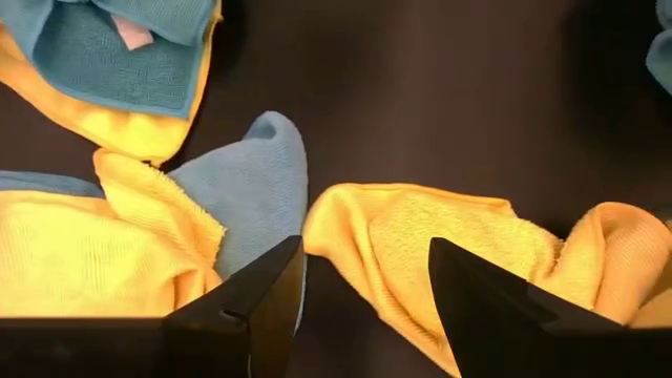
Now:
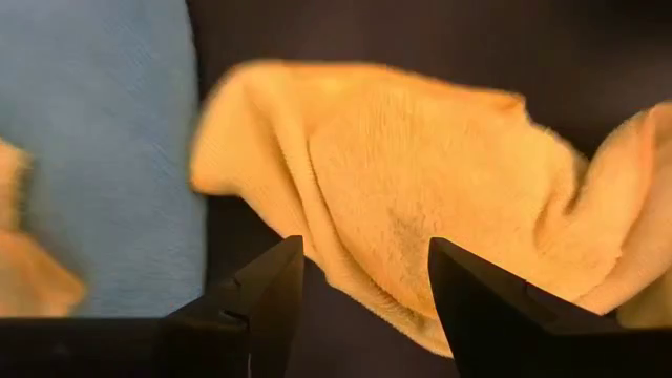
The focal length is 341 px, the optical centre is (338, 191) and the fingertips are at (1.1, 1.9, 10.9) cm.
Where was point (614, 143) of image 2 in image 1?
[577, 229]
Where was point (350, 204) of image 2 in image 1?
[393, 263]
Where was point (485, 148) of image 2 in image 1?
[481, 232]
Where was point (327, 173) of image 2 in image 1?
[379, 245]
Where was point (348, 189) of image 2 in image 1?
[392, 255]
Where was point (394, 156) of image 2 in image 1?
[420, 235]
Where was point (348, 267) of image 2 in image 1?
[391, 304]
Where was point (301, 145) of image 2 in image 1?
[364, 229]
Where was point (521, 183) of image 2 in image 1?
[512, 255]
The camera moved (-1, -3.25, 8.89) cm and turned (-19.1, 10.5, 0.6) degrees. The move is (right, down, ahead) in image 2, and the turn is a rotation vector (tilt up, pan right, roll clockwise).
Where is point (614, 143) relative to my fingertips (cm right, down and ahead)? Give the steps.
Same point in image 1: (577, 229)
Lens distortion: small
Corrected for the turn = (577, 229) rotated by (19.1, -10.5, -0.6) degrees = (497, 114)
Parallax in x = 497 - 614 = -117 px
Pixels from centre = 497 - 338 = 159 px
Depth = (focal length · move right - pixels from centre · move ahead) / parallax = (341 · (-1) - 159 · 8.89) / (-117) = (-341 - 1413.51) / (-117) = -1754.51 / (-117) = 15.0 cm
Right of the camera ≈ 12.3 cm
Down from the camera ≈ -2.1 cm
Offset = (right, down, depth) - fingertips = (12.3, -2.1, 15.0) - (1.1, 1.9, 10.9) = (11.2, -4.0, 4.1) cm
Would closing now pinch that exact spot? no
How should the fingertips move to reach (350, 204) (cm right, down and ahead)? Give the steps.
Same point in image 1: (393, 263)
Lens distortion: small
Corrected for the turn = (393, 263) rotated by (19.1, -10.5, -0.6) degrees = (329, 147)
Parallax in y = 147 - 204 = -57 px
Pixels from centre = 147 - 191 = -44 px
Depth = (focal length · move down - pixels from centre · move ahead) / parallax = (341 · (-3.25) - (-44) · 8.89) / (-57) = (-1108.25 - (-391.16)) / (-57) = -717.09 / (-57) = 12.6 cm
Right of the camera = (x - centre x) · depth / focal length = (350 - 338) · 12.6 / 341 = 0.4 cm
Down from the camera = (y - centre y) · depth / focal length = (204 - 191) · 12.6 / 341 = 0.5 cm
Offset = (right, down, depth) - fingertips = (0.4, 0.5, 12.6) - (1.1, 1.9, 10.9) = (-0.7, -1.4, 1.7) cm
Would closing now pinch that exact spot? no
